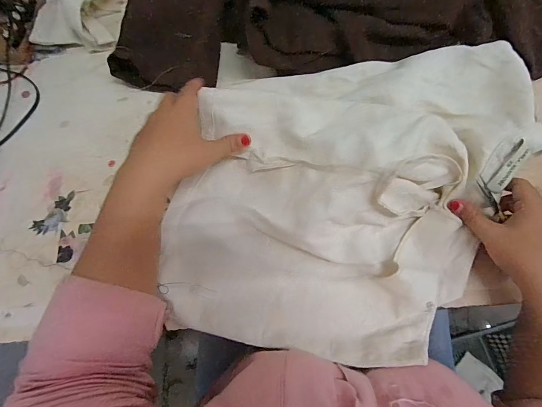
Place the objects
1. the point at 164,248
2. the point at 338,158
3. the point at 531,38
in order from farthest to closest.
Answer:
the point at 531,38 → the point at 164,248 → the point at 338,158

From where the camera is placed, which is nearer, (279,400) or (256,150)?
(279,400)

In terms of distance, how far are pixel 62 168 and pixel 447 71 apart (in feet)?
1.609

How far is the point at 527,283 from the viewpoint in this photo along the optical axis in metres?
0.270

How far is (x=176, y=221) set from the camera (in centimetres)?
35.3

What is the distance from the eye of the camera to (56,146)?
40.6 cm

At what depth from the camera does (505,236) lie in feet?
0.924

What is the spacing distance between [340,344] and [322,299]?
1.86 inches

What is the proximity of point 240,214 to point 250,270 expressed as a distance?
2.60 inches

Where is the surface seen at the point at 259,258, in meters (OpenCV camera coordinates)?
(-0.012, 0.062, 0.337)

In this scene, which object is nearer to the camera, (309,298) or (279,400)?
(279,400)

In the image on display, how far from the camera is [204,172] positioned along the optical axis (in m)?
0.385

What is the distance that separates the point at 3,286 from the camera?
13.54 inches

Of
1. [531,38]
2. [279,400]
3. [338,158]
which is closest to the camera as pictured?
[279,400]

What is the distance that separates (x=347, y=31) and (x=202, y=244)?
0.315 metres

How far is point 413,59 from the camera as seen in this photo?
1.202ft

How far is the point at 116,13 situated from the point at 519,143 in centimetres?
57.0

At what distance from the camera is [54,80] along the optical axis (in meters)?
0.435

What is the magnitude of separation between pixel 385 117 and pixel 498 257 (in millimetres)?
183

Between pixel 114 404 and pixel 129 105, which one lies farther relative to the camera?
pixel 129 105

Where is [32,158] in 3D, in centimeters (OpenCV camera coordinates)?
(-30.3, -5.6, 39.9)

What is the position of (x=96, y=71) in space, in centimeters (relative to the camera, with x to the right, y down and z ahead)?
(-23.9, -18.1, 43.4)

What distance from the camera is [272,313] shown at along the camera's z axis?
0.316 meters
